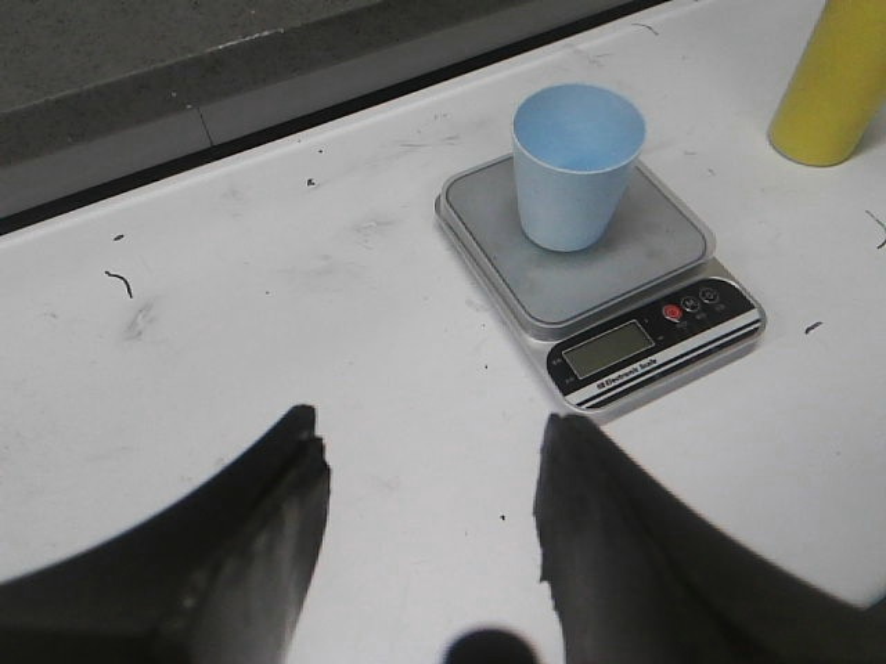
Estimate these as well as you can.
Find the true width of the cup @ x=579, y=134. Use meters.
0.066 m
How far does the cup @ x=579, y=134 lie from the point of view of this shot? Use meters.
0.424 m
